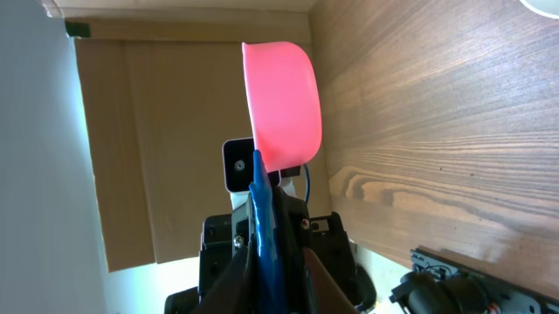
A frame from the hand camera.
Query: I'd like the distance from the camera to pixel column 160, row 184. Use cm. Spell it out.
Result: Eighty-eight centimetres.
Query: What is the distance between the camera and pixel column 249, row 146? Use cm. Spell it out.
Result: Twenty-two centimetres.
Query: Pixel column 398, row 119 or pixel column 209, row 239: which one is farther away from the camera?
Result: Pixel column 398, row 119.
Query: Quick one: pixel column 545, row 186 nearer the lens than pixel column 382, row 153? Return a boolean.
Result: True
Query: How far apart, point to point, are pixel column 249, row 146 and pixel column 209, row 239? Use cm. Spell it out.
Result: Eight centimetres.
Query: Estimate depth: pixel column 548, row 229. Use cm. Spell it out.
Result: Thirty-eight centimetres.
